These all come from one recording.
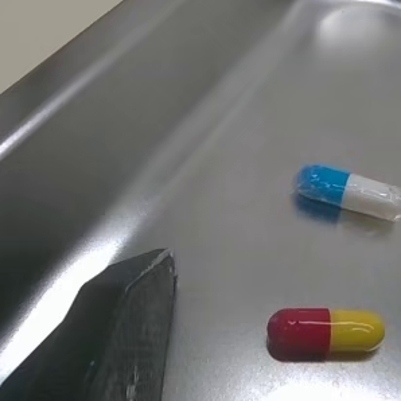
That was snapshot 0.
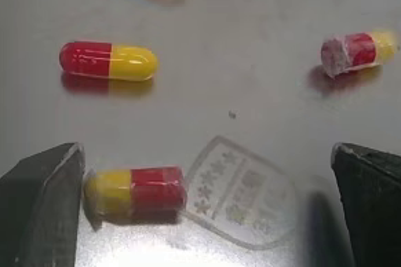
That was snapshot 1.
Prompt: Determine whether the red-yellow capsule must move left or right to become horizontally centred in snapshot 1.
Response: right

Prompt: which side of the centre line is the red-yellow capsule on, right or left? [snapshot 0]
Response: right

